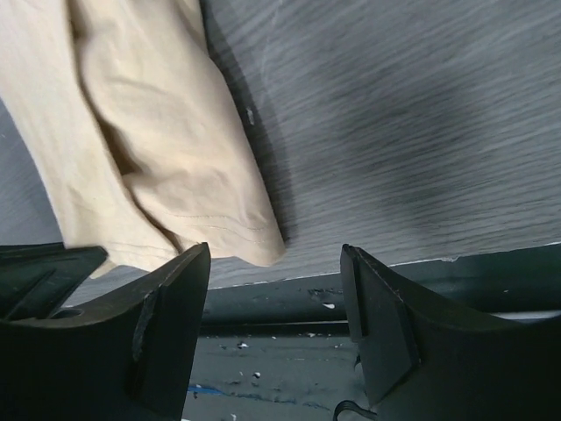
side shift to align with the tan cloth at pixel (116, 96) ... Left: 9.1 centimetres.
remaining end effector advance to the tan cloth ... 9.0 centimetres.
